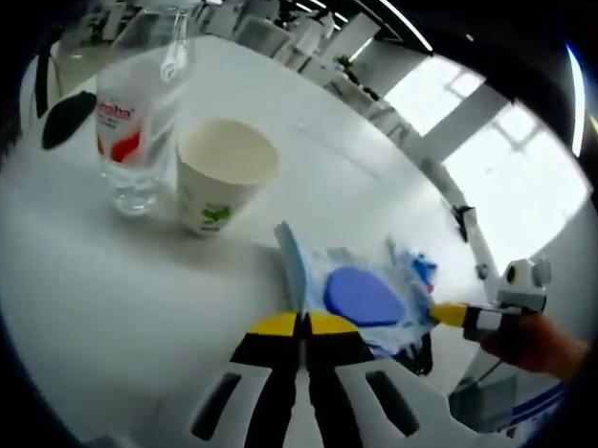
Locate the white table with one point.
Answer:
[124, 290]

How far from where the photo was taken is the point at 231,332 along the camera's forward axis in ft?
0.444

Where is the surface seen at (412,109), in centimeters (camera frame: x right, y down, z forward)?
(215.3, -217.6, 296.3)

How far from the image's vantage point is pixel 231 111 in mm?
285

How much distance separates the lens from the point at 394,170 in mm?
674

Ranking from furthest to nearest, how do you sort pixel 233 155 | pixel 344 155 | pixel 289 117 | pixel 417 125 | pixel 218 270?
pixel 417 125
pixel 344 155
pixel 289 117
pixel 218 270
pixel 233 155

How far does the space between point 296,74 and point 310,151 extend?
631 mm

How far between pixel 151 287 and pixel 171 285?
17mm

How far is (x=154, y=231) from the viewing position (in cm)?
13.8

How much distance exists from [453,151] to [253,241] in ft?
10.397

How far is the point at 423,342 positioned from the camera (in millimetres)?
247

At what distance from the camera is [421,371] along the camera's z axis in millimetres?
203

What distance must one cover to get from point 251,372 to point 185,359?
0.091 meters

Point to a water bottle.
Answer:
(134,119)

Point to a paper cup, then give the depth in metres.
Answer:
[223, 186], 0.108 metres

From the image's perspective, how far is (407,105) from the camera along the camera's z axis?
3086mm

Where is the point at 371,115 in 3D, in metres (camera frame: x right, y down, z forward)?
(1.082, -1.627, 2.589)

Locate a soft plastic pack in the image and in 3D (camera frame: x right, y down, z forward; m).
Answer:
(358, 297), at (0.055, 0.069, 0.176)

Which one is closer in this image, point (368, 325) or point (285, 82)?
point (368, 325)

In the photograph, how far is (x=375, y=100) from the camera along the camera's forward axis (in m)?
2.920

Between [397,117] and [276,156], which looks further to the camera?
[397,117]
